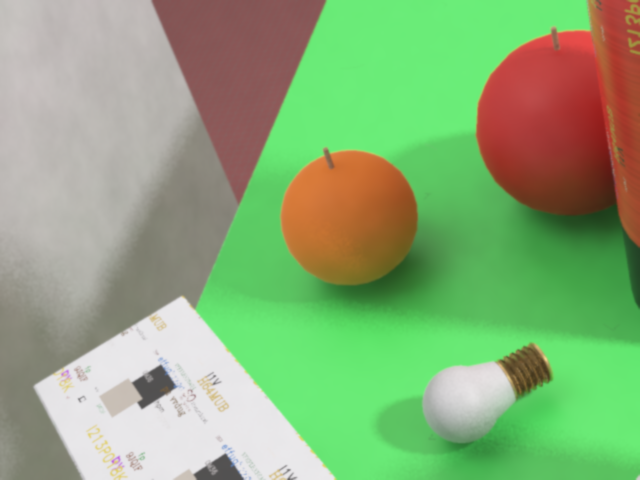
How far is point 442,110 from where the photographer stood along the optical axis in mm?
584

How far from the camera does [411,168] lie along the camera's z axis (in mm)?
551

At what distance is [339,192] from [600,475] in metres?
0.16

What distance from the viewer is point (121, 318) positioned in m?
0.91

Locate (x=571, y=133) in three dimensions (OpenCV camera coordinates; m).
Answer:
(0.102, -0.043, 0.436)

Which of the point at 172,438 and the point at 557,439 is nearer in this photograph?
the point at 172,438

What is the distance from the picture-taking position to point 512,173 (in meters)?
0.46

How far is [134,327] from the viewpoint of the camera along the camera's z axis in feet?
1.26

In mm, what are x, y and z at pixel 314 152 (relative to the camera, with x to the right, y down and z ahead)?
(-3, -48, 589)

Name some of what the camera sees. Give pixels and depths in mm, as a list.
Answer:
- bulb (482, 393): 390 mm

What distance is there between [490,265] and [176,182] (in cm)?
58.9

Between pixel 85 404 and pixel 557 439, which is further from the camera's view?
pixel 557 439

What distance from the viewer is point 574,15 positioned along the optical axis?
0.62 m

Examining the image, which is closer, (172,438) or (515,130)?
(172,438)

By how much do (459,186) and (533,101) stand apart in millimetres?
93

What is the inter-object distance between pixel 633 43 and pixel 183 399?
181 millimetres

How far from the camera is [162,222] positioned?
0.99 m

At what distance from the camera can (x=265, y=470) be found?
1.030 feet
